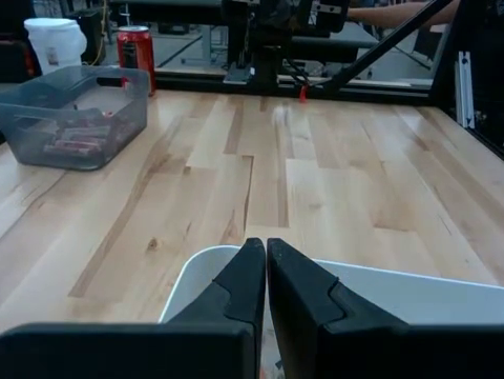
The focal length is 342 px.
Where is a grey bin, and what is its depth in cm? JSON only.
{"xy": [33, 148], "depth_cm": 41.5}
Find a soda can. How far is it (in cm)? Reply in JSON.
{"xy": [137, 55], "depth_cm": 63.1}
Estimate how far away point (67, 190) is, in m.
0.391
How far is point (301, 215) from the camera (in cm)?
36.4
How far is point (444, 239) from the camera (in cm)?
33.7
